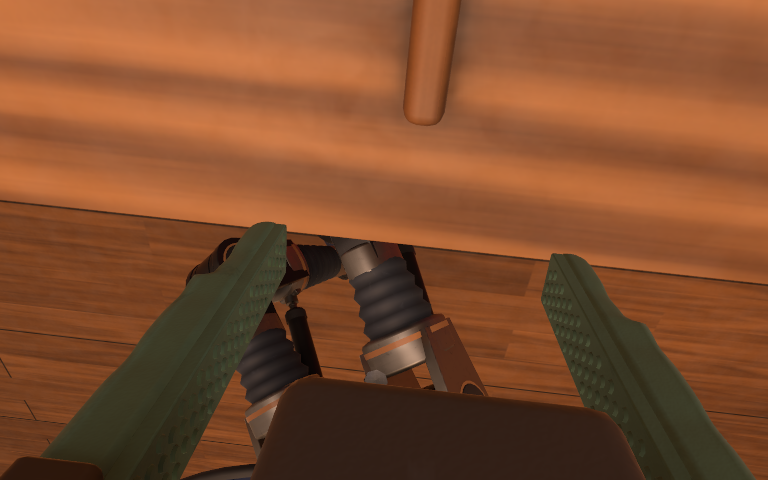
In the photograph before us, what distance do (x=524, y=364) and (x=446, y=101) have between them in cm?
143.0

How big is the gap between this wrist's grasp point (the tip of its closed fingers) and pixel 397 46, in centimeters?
14.4

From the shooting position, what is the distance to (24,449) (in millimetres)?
2176

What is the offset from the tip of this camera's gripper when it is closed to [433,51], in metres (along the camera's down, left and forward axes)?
(-0.093, -0.013, 0.077)

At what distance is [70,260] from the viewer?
1484mm

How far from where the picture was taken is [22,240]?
1.453 m

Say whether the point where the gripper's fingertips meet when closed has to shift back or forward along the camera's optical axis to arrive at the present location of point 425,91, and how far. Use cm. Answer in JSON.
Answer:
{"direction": "forward", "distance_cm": 9.0}

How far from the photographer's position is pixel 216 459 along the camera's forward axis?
2092mm

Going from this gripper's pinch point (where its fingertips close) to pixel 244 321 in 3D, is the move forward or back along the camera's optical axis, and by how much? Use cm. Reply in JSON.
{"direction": "back", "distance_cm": 4.2}

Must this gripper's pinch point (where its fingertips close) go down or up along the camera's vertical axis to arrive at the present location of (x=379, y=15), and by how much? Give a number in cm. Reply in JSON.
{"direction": "up", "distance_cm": 11.5}

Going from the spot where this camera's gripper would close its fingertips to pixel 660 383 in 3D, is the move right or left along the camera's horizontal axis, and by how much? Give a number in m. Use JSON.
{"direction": "right", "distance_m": 0.045}

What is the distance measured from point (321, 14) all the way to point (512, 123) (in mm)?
113

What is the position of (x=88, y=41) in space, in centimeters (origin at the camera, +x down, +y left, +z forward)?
(-10.4, 15.4, 28.0)

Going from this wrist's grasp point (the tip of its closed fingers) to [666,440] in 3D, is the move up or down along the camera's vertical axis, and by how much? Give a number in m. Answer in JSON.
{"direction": "down", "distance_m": 0.028}

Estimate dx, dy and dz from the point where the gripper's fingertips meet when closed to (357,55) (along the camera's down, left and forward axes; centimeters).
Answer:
(-10.1, 2.3, 10.4)

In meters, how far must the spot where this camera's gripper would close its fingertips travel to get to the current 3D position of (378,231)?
0.174

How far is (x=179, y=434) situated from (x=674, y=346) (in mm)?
1648

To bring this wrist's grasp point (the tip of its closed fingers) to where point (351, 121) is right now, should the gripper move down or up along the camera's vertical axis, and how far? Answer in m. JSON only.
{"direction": "up", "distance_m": 0.072}

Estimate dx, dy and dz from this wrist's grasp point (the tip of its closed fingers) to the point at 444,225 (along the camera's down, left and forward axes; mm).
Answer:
(-16, -28, 166)

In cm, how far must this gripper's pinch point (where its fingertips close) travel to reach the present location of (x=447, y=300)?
130.5
